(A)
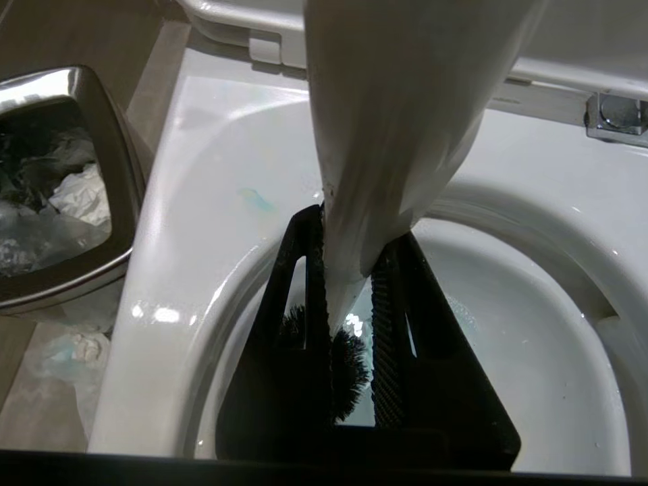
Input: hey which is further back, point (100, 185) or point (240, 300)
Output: point (100, 185)
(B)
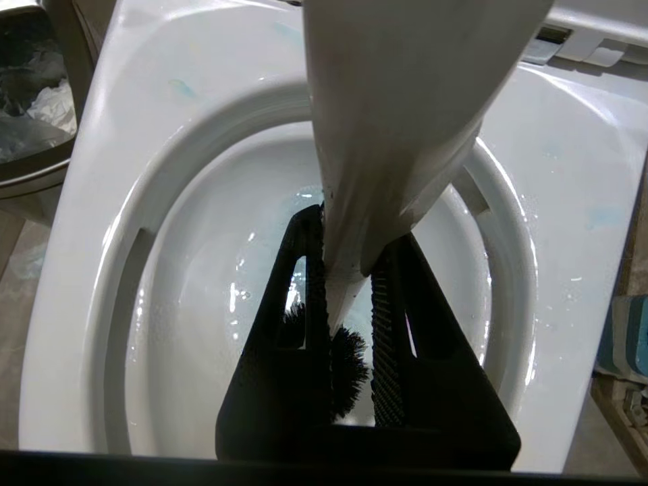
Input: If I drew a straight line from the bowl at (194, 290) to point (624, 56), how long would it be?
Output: ~37.8 cm
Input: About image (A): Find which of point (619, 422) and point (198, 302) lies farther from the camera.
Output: point (619, 422)
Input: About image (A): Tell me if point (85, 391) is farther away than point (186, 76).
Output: yes
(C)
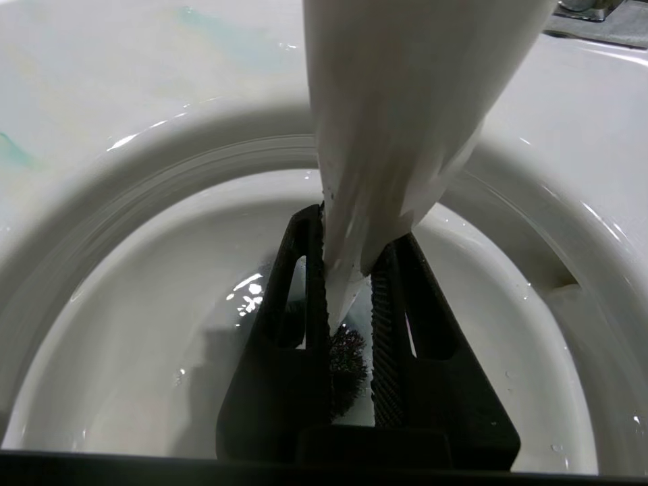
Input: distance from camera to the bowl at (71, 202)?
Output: ~15.2 cm
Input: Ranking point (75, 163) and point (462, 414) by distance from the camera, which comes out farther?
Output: point (75, 163)
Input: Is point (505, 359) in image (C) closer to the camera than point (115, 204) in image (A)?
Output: yes
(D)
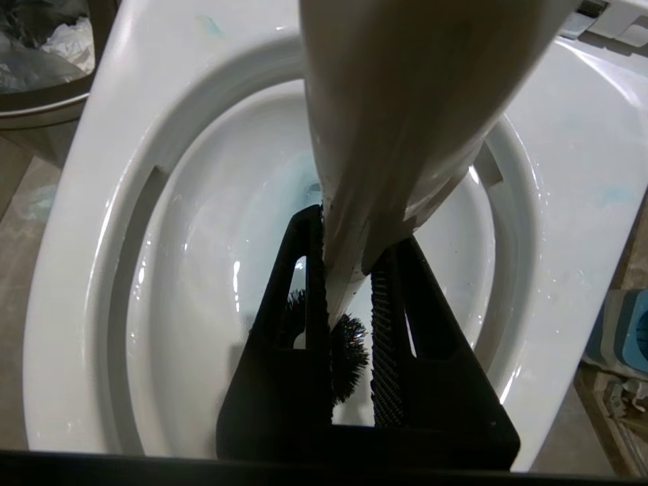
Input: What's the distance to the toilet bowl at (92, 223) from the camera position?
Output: ~27.7 cm
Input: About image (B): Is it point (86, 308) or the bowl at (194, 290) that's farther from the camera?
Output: the bowl at (194, 290)
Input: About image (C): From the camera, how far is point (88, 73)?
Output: ~15.3 cm
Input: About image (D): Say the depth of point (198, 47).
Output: ~29.6 cm
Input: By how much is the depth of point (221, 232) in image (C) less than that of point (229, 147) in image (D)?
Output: 14.5 cm
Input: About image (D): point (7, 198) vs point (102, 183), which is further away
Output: point (7, 198)
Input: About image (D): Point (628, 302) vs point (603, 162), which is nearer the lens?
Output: point (603, 162)
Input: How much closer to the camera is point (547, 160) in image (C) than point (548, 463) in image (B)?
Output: 9.9 cm
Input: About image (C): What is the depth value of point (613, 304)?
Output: ~18.9 cm
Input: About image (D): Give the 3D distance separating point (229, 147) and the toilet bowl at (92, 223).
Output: ~14.4 cm
